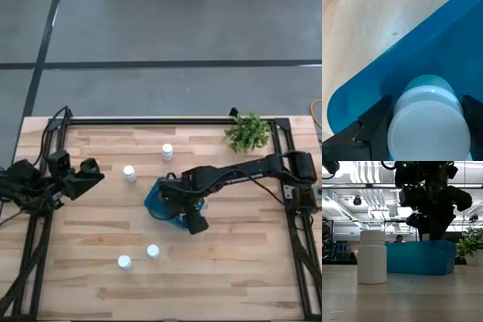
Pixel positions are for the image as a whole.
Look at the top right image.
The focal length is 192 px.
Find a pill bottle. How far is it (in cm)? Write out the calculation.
Pixel: (428, 127)
Opposite edges: (387, 141), (463, 116)
Size in pixels = √((463 − 387)² + (141 − 116)²) = 80 px
Real size ≈ 3.3 cm
Depth = focal length × real size / size in pixels = 192 × 3.3 / 80 = 7.9 cm
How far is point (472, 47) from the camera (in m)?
0.156
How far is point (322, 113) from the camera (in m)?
0.173
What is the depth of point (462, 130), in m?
0.078
